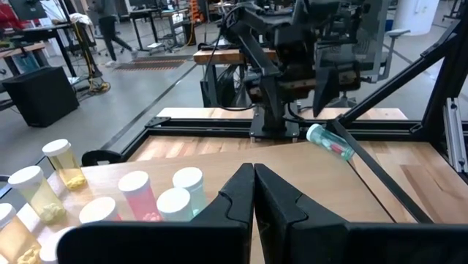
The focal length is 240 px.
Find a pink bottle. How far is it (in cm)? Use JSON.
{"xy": [134, 182], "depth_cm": 20.9}
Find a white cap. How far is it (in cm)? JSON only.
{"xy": [59, 146], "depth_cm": 27.8}
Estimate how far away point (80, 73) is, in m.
4.24
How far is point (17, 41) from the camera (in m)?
3.11
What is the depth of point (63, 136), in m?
2.60
